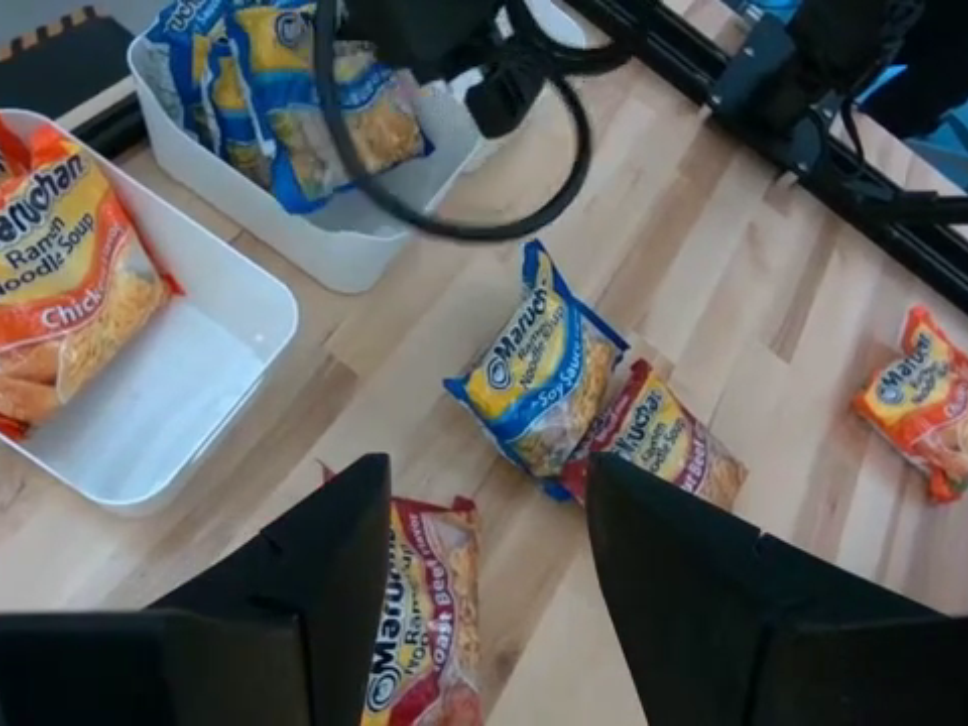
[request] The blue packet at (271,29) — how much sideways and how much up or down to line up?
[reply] left: 98 mm; up: 110 mm
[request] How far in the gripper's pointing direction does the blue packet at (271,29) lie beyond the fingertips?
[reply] 306 mm
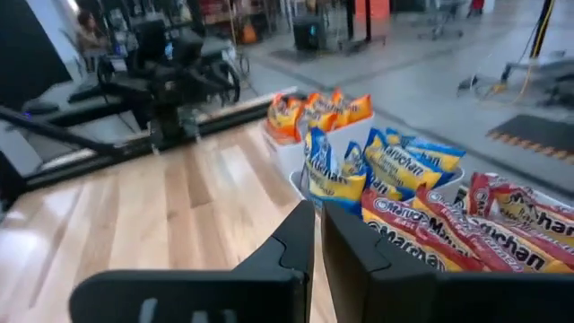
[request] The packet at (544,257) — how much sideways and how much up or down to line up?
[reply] right: 174 mm; down: 81 mm
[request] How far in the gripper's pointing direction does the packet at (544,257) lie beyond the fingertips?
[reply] 74 mm
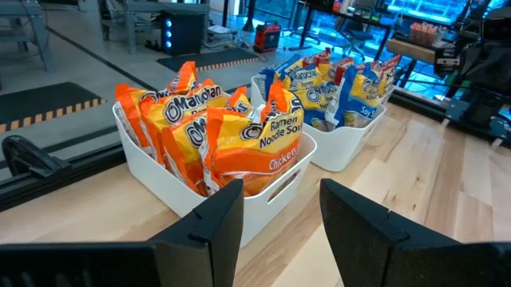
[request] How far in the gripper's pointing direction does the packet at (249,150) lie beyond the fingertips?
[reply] 95 mm
